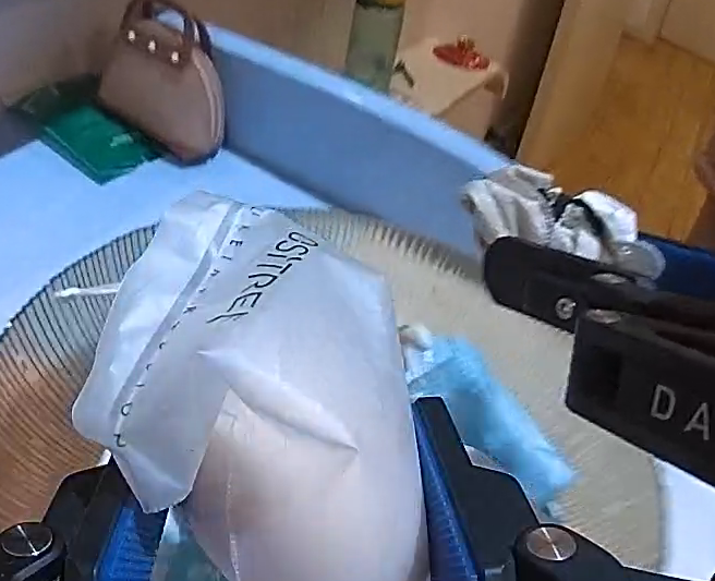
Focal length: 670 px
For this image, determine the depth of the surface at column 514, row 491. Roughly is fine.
Approx. 0.10 meters.

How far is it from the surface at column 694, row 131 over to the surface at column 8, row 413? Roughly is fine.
Approx. 2.93 meters.

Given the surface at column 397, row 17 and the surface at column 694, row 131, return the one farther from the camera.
The surface at column 694, row 131.

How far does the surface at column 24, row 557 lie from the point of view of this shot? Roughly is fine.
Approx. 0.07 meters.

